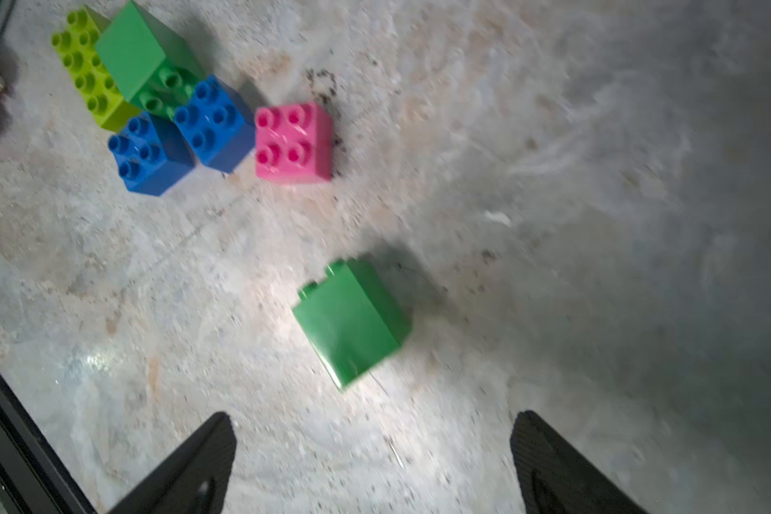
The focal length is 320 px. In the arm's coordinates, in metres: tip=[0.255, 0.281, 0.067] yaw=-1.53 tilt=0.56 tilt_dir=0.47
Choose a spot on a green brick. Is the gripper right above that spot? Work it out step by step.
Green brick: pixel (355, 325)
Going straight down, the gripper lands at: (400, 365)
Gap right in the picture ≈ -0.013 m
Gap up in the picture ≈ 0.023 m
Picture right, in the arm's axes = (cos(yaw), sin(yaw)) = (cos(-1.53), sin(-1.53)) = (0.041, -0.999)
Picture up, in the arm's axes = (-sin(yaw), cos(yaw)) = (0.999, 0.041)
Move = gap right × picture right + gap up × picture up = -0.013 × (0.041, -0.999) + 0.023 × (0.999, 0.041) = (0.022, 0.014) m
New position = tip + move = (0.255, 0.281) + (0.022, 0.014) = (0.277, 0.295) m
Length of the move = √(0.022² + 0.014²) = 0.026 m
Lined up (within 0.02 m)? 0.026 ≥ 0.02, so no
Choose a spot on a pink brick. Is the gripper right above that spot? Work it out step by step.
Pink brick: pixel (292, 128)
Going straight down, the gripper lands at: (400, 365)
Gap right in the picture ≈ -0.048 m
Gap up in the picture ≈ 0.105 m
Picture right, in the arm's axes = (cos(yaw), sin(yaw)) = (cos(-1.53), sin(-1.53)) = (0.041, -0.999)
Picture up, in the arm's axes = (-sin(yaw), cos(yaw)) = (0.999, 0.041)
Move = gap right × picture right + gap up × picture up = -0.048 × (0.041, -0.999) + 0.105 × (0.999, 0.041) = (0.103, 0.052) m
New position = tip + move = (0.255, 0.281) + (0.103, 0.052) = (0.358, 0.333) m
Length of the move = √(0.103² + 0.052²) = 0.115 m
Lined up (within 0.02 m)? 0.115 ≥ 0.02, so no
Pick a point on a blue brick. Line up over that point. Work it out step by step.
Blue brick: pixel (149, 148)
Going straight down, the gripper lands at: (400, 365)
Gap right in the picture ≈ -0.131 m
Gap up in the picture ≈ 0.102 m
Picture right, in the arm's axes = (cos(yaw), sin(yaw)) = (cos(-1.53), sin(-1.53)) = (0.041, -0.999)
Picture up, in the arm's axes = (-sin(yaw), cos(yaw)) = (0.999, 0.041)
Move = gap right × picture right + gap up × picture up = -0.131 × (0.041, -0.999) + 0.102 × (0.999, 0.041) = (0.097, 0.135) m
New position = tip + move = (0.255, 0.281) + (0.097, 0.135) = (0.352, 0.416) m
Length of the move = √(0.097² + 0.135²) = 0.166 m
Lined up to begin with (within 0.02 m)? 0.166 ≥ 0.02, so no
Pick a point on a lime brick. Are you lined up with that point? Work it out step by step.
Lime brick: pixel (111, 110)
Going straight down, the gripper lands at: (400, 365)
Gap right in the picture ≈ -0.161 m
Gap up in the picture ≈ 0.126 m
Picture right, in the arm's axes = (cos(yaw), sin(yaw)) = (cos(-1.53), sin(-1.53)) = (0.041, -0.999)
Picture up, in the arm's axes = (-sin(yaw), cos(yaw)) = (0.999, 0.041)
Move = gap right × picture right + gap up × picture up = -0.161 × (0.041, -0.999) + 0.126 × (0.999, 0.041) = (0.119, 0.166) m
New position = tip + move = (0.255, 0.281) + (0.119, 0.166) = (0.374, 0.447) m
Length of the move = √(0.119² + 0.166²) = 0.204 m
Lined up (within 0.02 m)? 0.204 ≥ 0.02, so no
